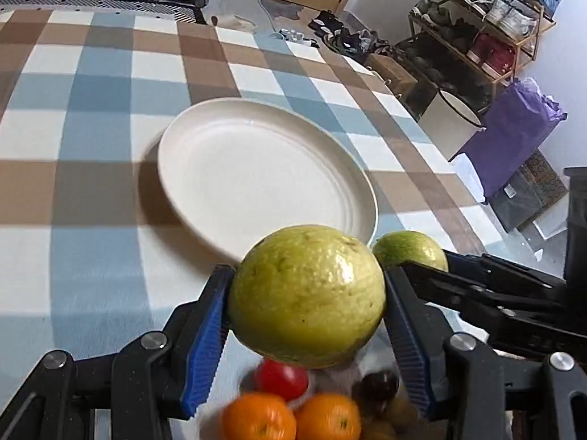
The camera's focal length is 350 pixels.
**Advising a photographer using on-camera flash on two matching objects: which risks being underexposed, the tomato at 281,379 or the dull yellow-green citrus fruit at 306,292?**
The tomato.

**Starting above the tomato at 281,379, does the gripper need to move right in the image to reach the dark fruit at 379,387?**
Yes.

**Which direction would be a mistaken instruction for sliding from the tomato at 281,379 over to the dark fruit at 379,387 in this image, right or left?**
Left.

